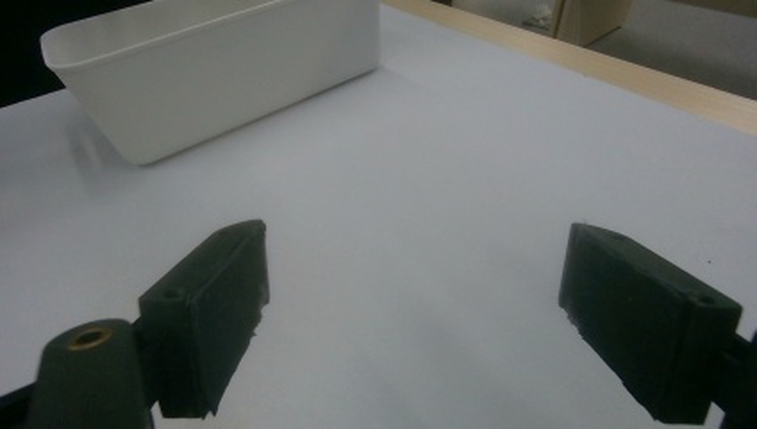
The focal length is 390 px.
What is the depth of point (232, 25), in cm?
29.8
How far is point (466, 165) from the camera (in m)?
0.294
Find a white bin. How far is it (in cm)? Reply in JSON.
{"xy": [174, 67], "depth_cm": 29.1}
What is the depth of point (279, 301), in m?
0.228
